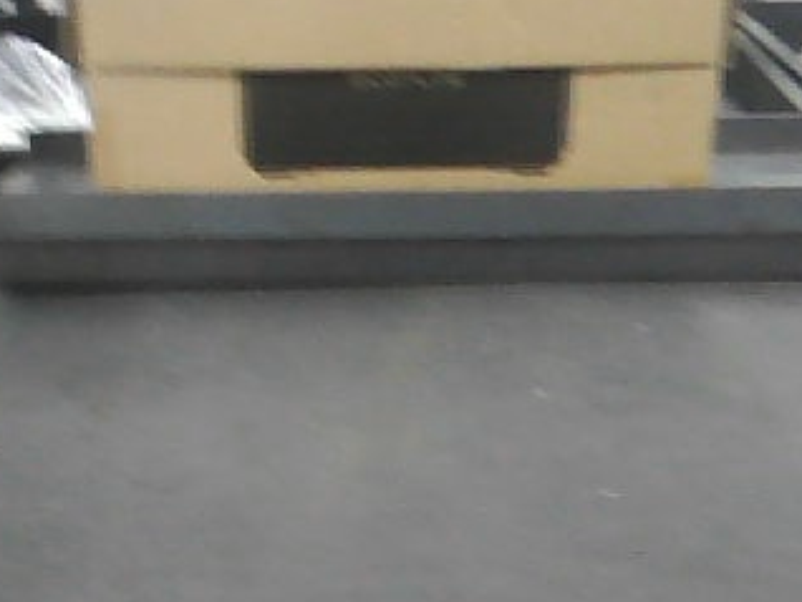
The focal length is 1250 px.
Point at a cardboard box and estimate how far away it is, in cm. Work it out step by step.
Position in the image: (503, 28)
Endpoints: (80, 34), (726, 26)
Size in the image = sqrt((726 - 80)^2 + (34 - 26)^2) = 646 px
True size ≈ 46.4 cm
Depth = focal length * true size / size in the image = 1250 * 46.4 / 646 = 89.8 cm
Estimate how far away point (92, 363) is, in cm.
87.4
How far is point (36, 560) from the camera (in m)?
0.68
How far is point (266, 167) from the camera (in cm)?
94.2
